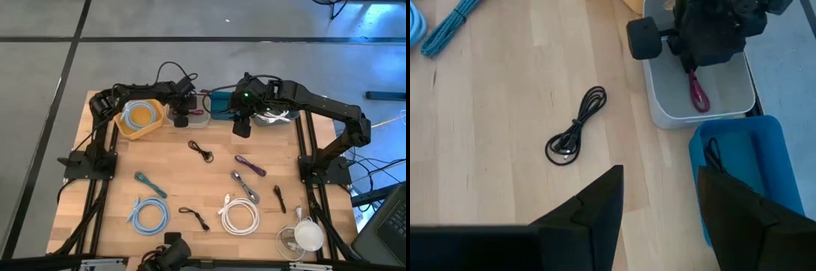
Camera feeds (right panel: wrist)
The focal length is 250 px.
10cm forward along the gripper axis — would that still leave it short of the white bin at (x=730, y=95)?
yep
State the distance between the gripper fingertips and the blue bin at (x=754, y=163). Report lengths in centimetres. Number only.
33.7
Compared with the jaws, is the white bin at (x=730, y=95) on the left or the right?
right
